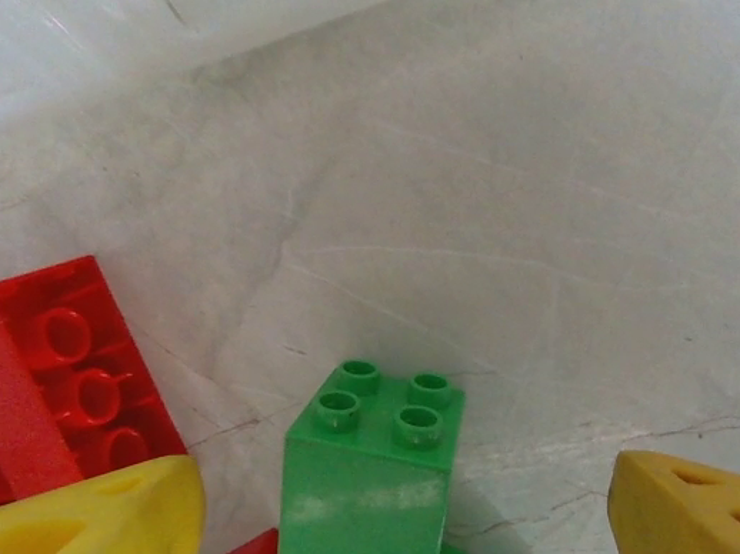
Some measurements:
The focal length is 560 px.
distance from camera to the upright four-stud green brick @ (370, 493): 105 millimeters
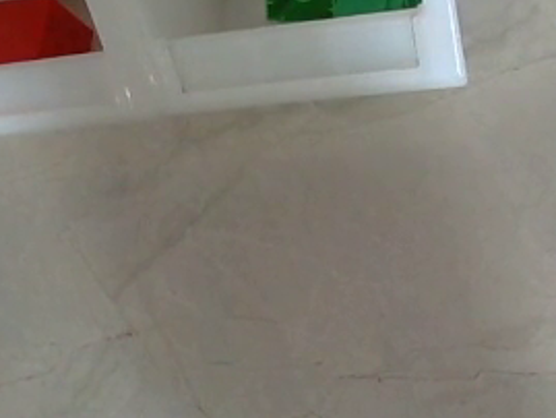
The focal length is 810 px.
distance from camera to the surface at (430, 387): 273 millimeters
